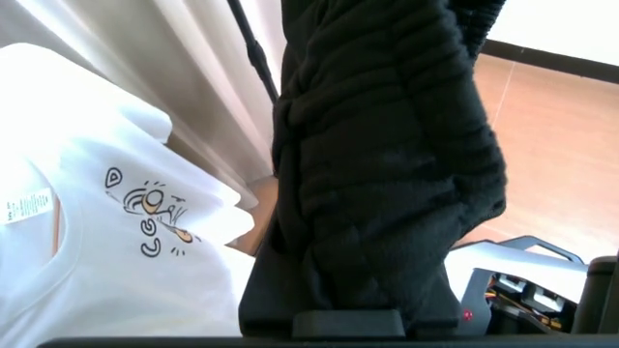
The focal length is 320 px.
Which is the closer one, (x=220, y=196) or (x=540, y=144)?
(x=220, y=196)

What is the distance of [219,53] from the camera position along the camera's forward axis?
0.903m

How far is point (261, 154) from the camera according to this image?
4.039 feet

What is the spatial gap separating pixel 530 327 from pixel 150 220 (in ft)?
3.215

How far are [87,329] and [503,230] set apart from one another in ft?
4.189

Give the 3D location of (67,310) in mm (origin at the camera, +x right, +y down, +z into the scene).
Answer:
(-246, 140, 315)

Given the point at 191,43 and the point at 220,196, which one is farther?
the point at 220,196

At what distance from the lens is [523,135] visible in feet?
4.281

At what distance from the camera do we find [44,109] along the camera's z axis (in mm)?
394

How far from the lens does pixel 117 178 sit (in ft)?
1.646

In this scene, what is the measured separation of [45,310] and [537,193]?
56.94 inches

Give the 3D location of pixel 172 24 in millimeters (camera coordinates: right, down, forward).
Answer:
(-280, -303, 638)

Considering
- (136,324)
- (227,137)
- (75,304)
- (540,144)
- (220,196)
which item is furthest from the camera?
(540,144)

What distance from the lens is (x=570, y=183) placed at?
1.201m

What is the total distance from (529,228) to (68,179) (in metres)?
1.368

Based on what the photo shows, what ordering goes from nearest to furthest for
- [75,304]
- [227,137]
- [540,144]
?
[75,304]
[227,137]
[540,144]

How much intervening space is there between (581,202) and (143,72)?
149.9 cm

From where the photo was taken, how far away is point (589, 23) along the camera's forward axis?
1180 mm

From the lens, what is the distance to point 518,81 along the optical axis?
1.404 metres

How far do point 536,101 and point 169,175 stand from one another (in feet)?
4.862

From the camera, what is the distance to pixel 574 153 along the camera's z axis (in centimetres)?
124.3

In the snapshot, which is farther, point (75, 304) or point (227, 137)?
point (227, 137)

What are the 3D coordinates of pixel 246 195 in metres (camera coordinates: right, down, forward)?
(-0.255, 0.090, 1.261)
